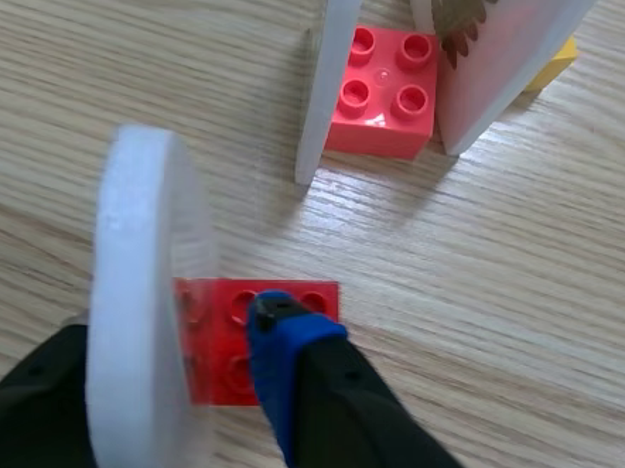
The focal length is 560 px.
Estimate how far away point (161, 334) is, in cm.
8.4
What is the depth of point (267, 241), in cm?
17.4
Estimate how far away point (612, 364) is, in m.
0.17
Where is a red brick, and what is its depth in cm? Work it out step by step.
Position in the image: (385, 91)
Edges: (376, 156), (392, 30)
Span in the image = √((392 - 376)² + (156 - 30)²) = 127 px
True span ≈ 3.7 cm
Distance from the camera = focal length × true span / span in the image = 560 × 3.7 / 127 = 16.3 cm
